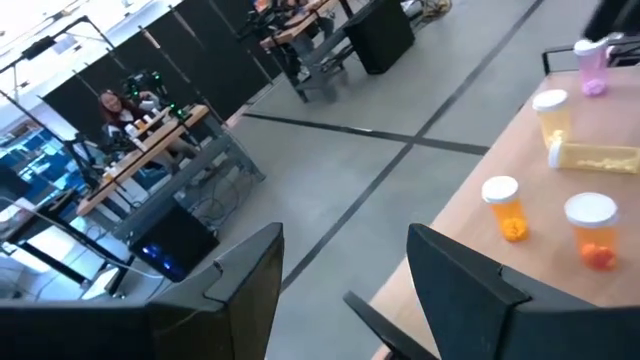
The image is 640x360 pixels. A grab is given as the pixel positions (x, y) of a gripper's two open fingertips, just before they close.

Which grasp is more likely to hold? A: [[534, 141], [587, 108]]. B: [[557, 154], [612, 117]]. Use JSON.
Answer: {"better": "A", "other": "misses"}

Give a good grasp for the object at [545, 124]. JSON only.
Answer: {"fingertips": [[530, 144], [584, 102]]}

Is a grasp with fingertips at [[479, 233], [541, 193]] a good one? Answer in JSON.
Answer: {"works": true}

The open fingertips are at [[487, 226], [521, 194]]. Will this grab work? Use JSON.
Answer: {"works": true}

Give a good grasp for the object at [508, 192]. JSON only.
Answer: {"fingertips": [[478, 218], [539, 203]]}

